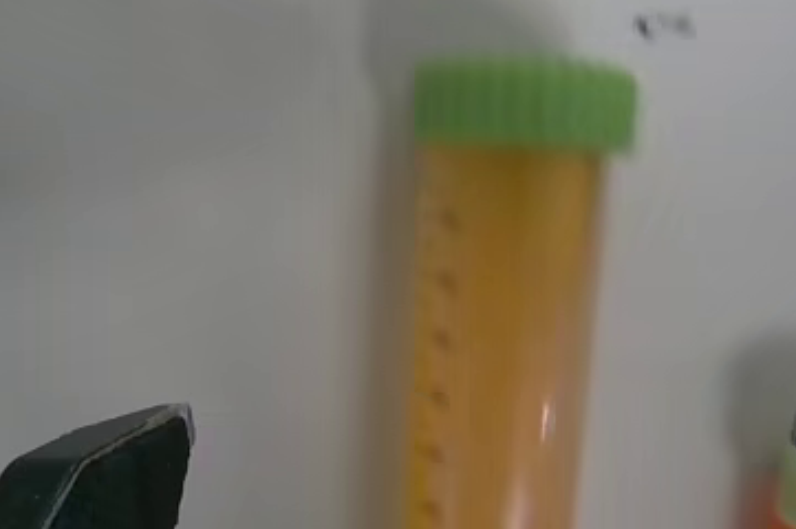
<question>Check the length of the green cap near (554, 104).</question>
<answer>3.3 cm</answer>
<question>How much is the width of the green cap near (554, 104)?</question>
<answer>1.2 cm</answer>
